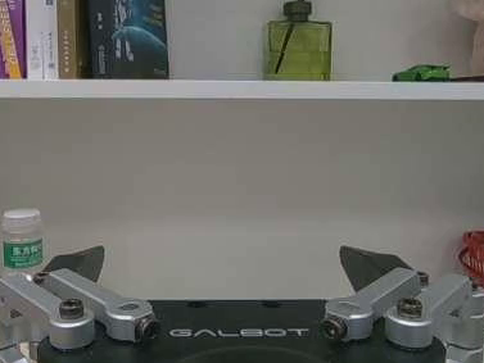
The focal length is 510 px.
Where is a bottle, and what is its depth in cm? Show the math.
Pixel: (295, 42)
Edges: (265, 40), (331, 40)
Apparent size = 331 - 265 = 66 px
True size ≈ 9.5 cm
Distance from the camera = focal length · true size / apparent size = 510 · 9.5 / 66 = 73.4 cm
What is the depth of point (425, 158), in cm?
78.8
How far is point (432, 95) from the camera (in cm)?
52.7
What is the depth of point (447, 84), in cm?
52.8
